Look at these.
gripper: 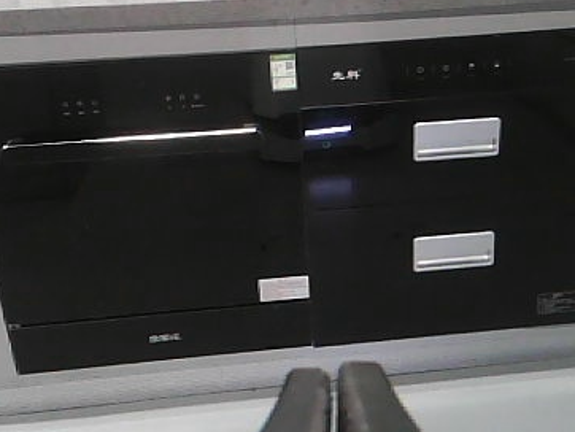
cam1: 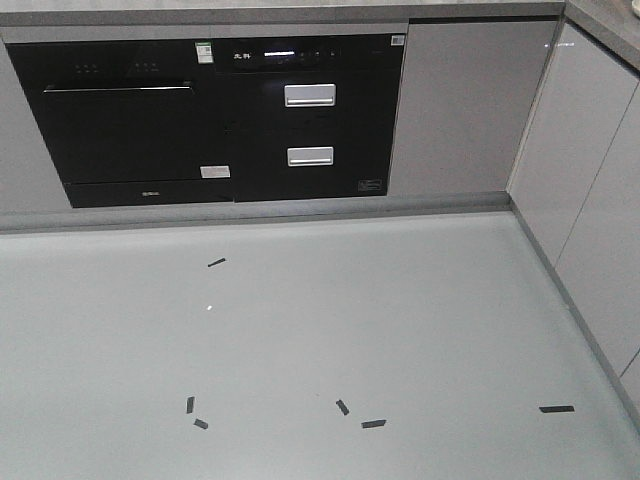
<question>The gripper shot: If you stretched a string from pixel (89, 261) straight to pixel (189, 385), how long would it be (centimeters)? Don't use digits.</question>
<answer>Thirty-five centimetres</answer>
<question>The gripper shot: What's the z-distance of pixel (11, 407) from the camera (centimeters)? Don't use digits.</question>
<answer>One hundred sixty-four centimetres</answer>
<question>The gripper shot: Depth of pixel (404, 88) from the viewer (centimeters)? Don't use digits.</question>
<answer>One hundred forty-two centimetres</answer>
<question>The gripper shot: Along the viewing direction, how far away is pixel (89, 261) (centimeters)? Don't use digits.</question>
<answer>One hundred fifty-one centimetres</answer>
